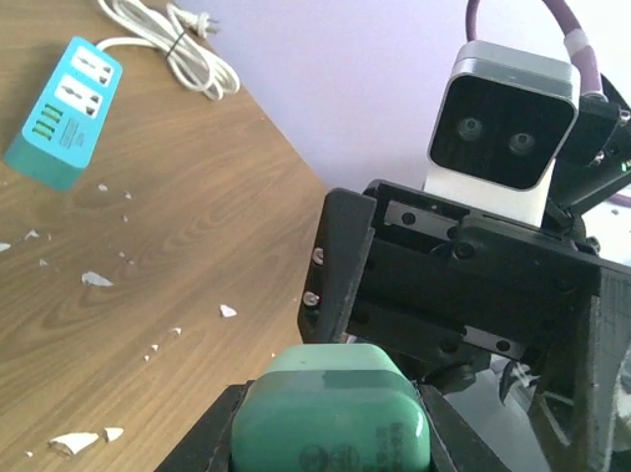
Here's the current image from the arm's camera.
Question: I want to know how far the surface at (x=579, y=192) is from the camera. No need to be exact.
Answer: About 10 in.

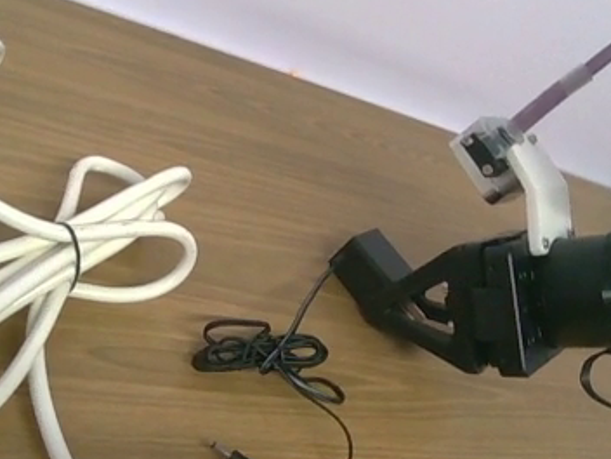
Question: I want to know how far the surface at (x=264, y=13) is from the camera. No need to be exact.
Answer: About 22 in.

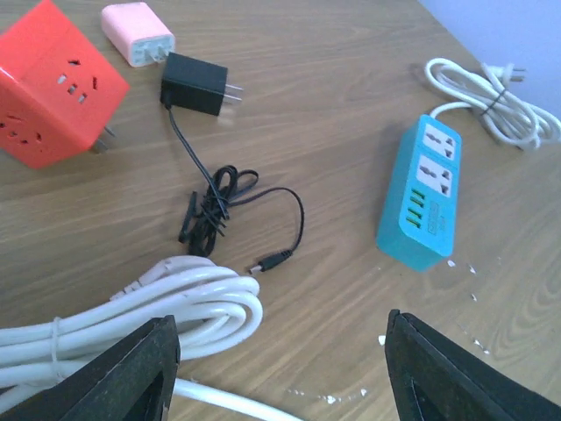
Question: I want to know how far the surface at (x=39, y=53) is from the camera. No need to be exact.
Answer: About 7 in.

